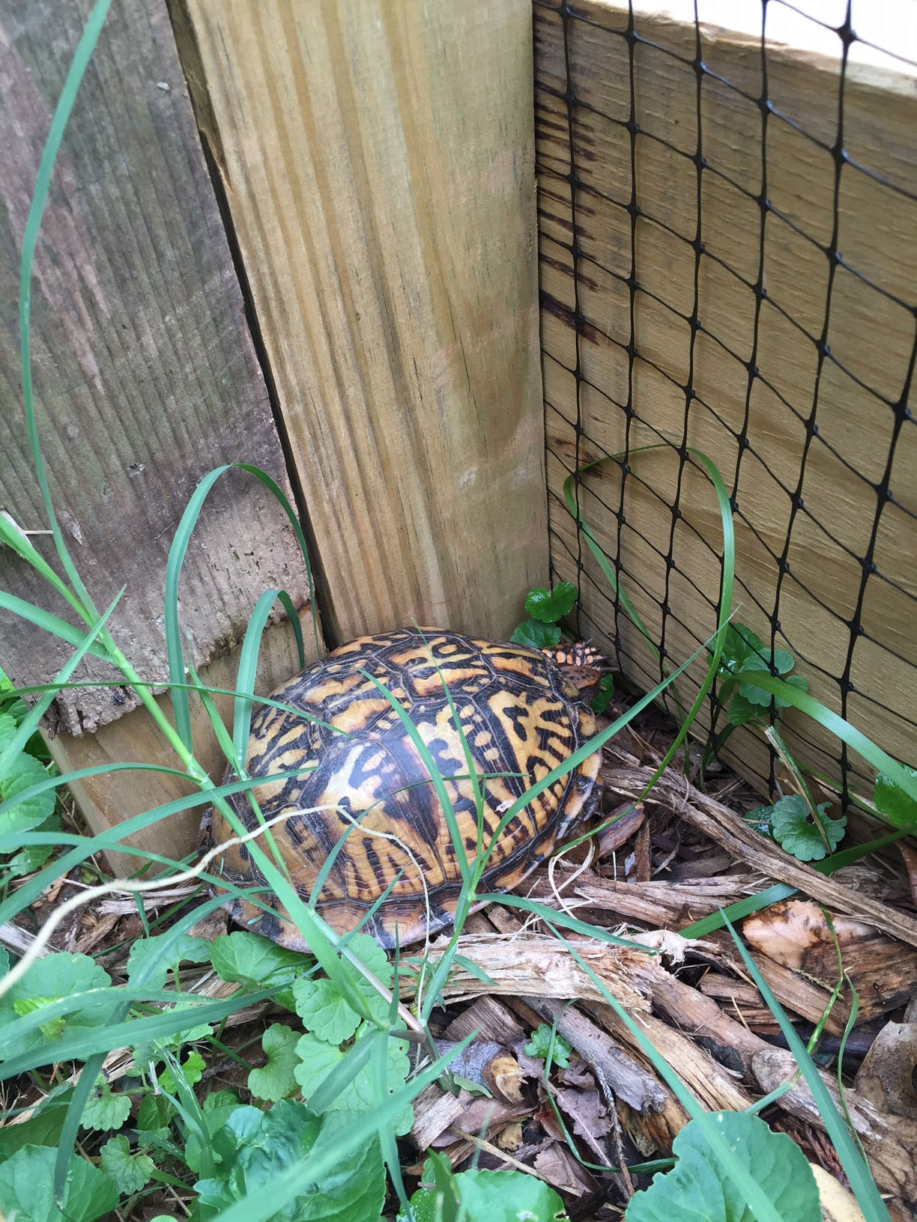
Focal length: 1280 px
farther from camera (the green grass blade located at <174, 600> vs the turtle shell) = The turtle shell.
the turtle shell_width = 10.3 centimetres.
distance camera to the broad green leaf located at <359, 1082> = 35.4 centimetres.
